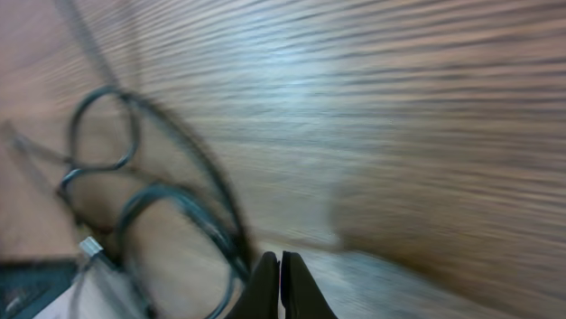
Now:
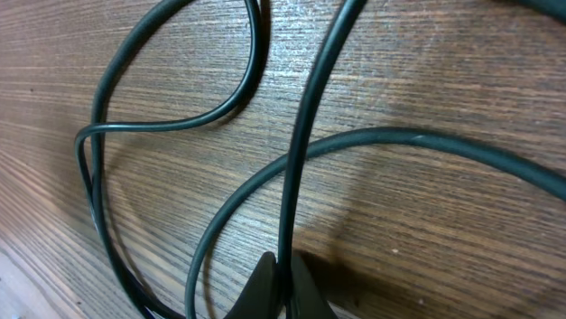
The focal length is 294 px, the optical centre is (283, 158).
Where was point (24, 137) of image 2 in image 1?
[41, 203]
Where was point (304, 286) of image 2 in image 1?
on the gripper
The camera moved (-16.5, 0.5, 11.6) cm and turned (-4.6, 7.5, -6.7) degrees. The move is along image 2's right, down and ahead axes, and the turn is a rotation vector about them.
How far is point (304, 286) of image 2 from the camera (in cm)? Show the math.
Match in image 1: it moves with the camera, so can't triangulate
Estimated depth ~ 6.8 cm
